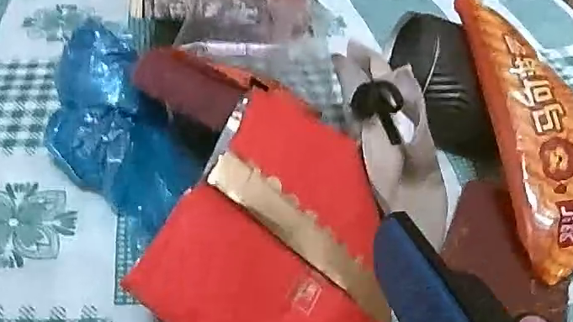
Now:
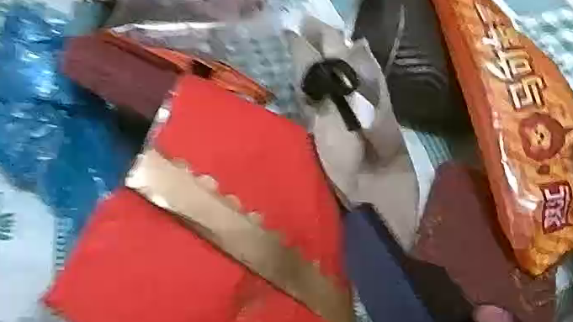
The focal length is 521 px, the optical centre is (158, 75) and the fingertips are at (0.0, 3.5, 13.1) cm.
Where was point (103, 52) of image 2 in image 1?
[172, 67]
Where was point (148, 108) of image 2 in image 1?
[212, 119]
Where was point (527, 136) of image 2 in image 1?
[547, 158]
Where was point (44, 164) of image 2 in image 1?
[111, 166]
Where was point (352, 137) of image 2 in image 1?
[394, 151]
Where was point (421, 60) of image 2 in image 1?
[453, 86]
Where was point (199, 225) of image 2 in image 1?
[267, 220]
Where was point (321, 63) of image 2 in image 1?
[370, 84]
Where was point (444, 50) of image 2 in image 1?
[474, 77]
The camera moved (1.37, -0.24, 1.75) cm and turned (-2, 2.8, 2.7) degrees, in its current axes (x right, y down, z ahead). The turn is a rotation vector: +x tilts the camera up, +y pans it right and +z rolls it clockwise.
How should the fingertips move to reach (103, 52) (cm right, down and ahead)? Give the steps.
In image 1: (172, 67)
Lens distortion: small
Without the rotation = (172, 67) rotated by (2, -2.8, -2.7) degrees = (146, 49)
Parallax in x = 146 - 103 = 43 px
Pixels from centre = 146 - 158 = -12 px
Depth = (focal length * move right - pixels from centre * move ahead) / parallax = (521 * 1.37 - (-12) * 1.75) / 43 = (713.77 - (-21)) / 43 = 734.77 / 43 = 17.1 cm
Right of the camera = (x - centre x) * depth / focal length = (103 - 158) * 17.1 / 521 = -1.8 cm
Down from the camera = (y - centre y) * depth / focal length = (52 - 75) * 17.1 / 521 = -0.8 cm
Offset = (right, down, depth) - fingertips = (-1.8, -0.8, 17.1) - (0.0, 3.5, 13.1) = (-1.8, -4.3, 4.0) cm
Would the fingertips close on that exact spot? no
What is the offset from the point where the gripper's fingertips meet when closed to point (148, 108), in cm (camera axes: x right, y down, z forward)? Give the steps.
In image 1: (212, 119)
Lens distortion: small
Without the rotation = (212, 119) rotated by (2, -2.8, -2.7) degrees = (188, 99)
Parallax in x = 188 - 148 = 40 px
Pixels from centre = 188 - 158 = 30 px
Depth = (focal length * move right - pixels from centre * move ahead) / parallax = (521 * 1.37 - 30 * 1.75) / 40 = (713.77 - 52.5) / 40 = 661.27 / 40 = 16.5 cm
Right of the camera = (x - centre x) * depth / focal length = (148 - 158) * 16.5 / 521 = -0.3 cm
Down from the camera = (y - centre y) * depth / focal length = (108 - 75) * 16.5 / 521 = 1.0 cm
Offset = (right, down, depth) - fingertips = (-0.3, 1.0, 16.5) - (0.0, 3.5, 13.1) = (-0.3, -2.5, 3.4) cm
Would the fingertips close on that exact spot? no
